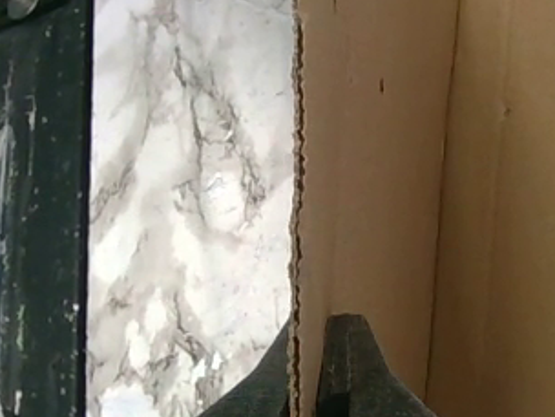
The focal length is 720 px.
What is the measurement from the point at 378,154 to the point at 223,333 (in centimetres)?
20.2

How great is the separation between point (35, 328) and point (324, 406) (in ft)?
1.171

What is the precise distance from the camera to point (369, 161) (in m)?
0.161

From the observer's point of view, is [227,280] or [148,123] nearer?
[227,280]

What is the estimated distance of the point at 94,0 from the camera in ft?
1.616

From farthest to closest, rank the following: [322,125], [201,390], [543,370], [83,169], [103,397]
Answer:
[83,169] > [103,397] > [201,390] > [543,370] > [322,125]

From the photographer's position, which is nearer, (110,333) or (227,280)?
(227,280)

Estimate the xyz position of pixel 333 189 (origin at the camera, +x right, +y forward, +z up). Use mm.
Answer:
(10, 128, 3)

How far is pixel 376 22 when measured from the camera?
0.165 metres

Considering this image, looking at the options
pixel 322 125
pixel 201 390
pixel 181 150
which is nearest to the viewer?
pixel 322 125

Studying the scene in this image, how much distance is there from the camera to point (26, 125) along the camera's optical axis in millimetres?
485

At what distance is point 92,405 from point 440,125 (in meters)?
0.255

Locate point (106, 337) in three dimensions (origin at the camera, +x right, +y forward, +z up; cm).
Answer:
(-8.9, 38.9, -6.8)

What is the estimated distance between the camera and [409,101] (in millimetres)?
185

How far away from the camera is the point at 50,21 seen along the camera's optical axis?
508 mm

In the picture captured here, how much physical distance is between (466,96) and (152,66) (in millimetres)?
267

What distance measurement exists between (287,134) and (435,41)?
0.171 metres

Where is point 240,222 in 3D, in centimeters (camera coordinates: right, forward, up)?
(-1.8, 36.6, -0.7)

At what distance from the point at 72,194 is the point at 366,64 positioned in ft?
1.037

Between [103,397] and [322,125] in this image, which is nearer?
[322,125]

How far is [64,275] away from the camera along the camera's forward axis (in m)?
0.422

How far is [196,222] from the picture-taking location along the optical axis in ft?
1.251

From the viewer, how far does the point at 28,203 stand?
0.458 meters
